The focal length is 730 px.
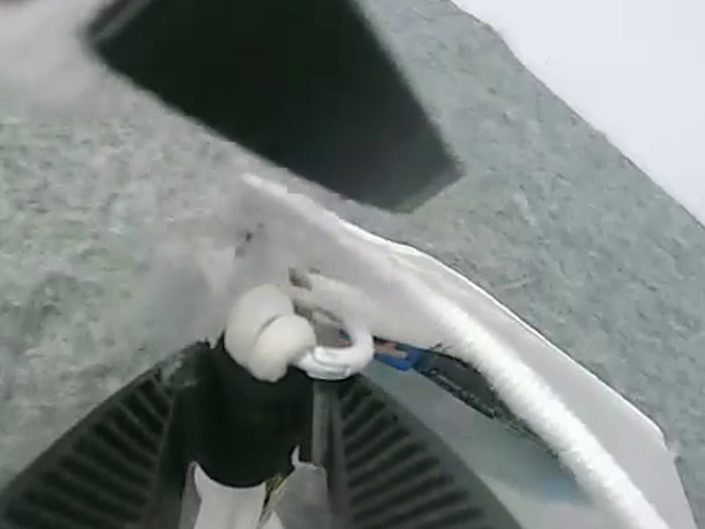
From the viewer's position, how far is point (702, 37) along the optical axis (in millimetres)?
402

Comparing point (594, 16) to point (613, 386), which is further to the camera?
point (594, 16)

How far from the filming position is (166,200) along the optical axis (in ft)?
0.941

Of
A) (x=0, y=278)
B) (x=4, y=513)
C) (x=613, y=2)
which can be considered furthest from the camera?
(x=613, y=2)

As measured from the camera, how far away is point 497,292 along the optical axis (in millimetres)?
330

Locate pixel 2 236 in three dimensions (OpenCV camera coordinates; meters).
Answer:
(-0.125, -0.010, 0.252)

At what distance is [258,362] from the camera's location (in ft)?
0.394

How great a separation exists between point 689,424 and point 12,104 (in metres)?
0.315

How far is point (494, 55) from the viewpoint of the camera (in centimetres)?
45.2

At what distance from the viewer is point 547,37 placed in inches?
17.93

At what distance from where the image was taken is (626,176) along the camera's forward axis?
427 millimetres

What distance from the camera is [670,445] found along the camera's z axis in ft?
1.040

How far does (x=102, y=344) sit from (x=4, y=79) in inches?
5.04

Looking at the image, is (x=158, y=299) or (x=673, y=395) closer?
(x=158, y=299)

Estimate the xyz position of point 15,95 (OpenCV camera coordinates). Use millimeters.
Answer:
(-138, -69, 287)

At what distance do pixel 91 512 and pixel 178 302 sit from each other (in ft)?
0.585

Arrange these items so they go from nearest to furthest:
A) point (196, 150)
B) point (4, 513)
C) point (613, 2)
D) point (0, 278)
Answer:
point (4, 513), point (0, 278), point (196, 150), point (613, 2)

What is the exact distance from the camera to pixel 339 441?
109 mm

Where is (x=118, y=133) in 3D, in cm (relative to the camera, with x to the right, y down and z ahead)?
(-9.8, -5.5, 29.6)

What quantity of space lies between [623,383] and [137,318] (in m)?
0.208

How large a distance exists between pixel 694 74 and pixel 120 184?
1.036 feet

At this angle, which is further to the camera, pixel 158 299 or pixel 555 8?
pixel 555 8

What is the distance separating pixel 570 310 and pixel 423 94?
14.1cm
